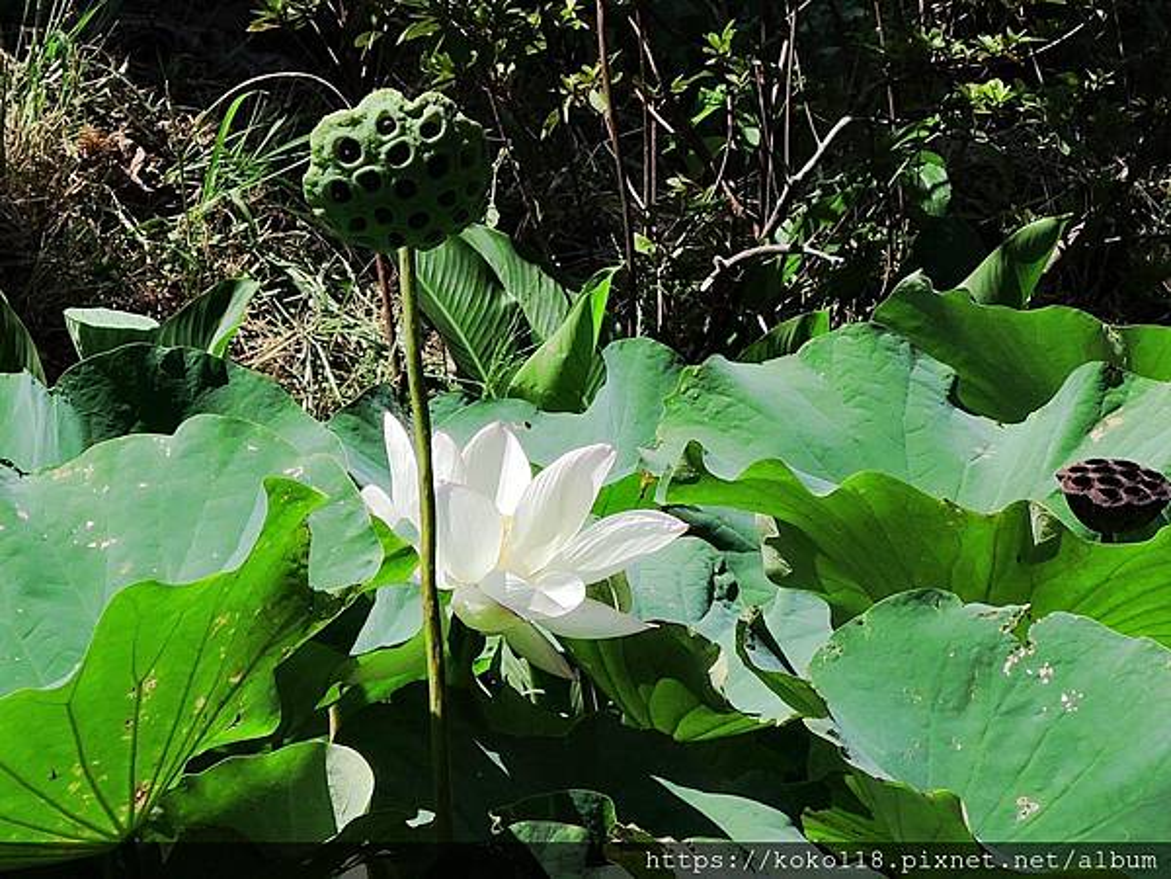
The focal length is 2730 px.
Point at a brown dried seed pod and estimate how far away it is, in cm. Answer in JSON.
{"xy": [1113, 493], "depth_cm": 180.2}
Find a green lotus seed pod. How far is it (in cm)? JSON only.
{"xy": [397, 170], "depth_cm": 141.0}
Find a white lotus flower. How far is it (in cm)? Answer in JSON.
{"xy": [522, 538], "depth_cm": 173.1}
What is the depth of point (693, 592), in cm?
193.2
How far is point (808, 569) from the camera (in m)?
1.823
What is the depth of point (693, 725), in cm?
177.3
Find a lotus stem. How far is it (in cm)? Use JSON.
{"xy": [426, 547], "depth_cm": 144.1}
